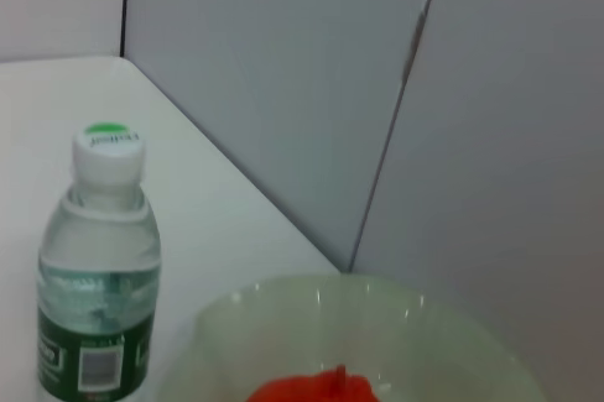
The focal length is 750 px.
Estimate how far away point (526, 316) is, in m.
0.434
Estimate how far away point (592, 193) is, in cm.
38.3
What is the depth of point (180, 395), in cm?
38.5
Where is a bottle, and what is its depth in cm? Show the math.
Position in the image: (99, 259)
Edges: (40, 276), (158, 282)
Size in pixels = sqrt((158 - 40)**2 + (282 - 276)**2) = 118 px
True size ~ 5.6 cm
Distance from the camera = focal length * true size / size in pixels = 750 * 5.6 / 118 = 35.6 cm
